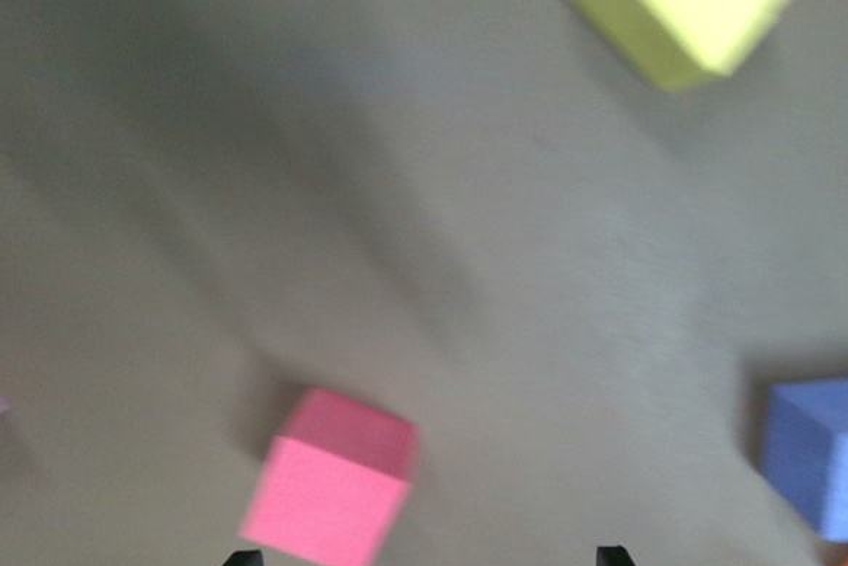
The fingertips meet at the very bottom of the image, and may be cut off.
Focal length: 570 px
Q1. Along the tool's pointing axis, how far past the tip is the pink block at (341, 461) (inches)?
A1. Approximately 4 in.

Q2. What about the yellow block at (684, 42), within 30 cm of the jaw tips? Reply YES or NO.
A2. YES

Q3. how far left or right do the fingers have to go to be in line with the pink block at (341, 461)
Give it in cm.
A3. Just about 5 cm to the left.

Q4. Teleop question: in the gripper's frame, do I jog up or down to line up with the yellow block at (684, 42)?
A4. Shift up.

